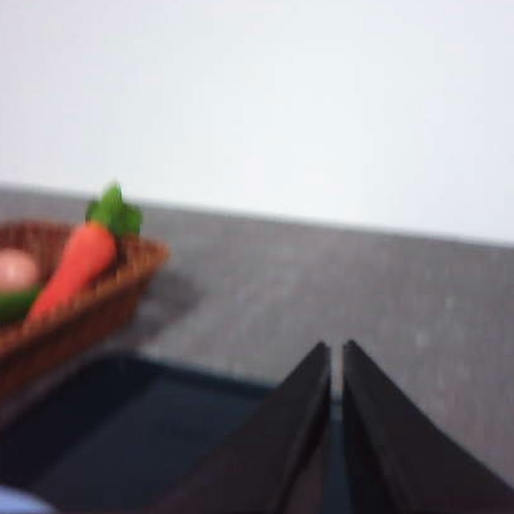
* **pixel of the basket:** column 35, row 324
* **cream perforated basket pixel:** not in view
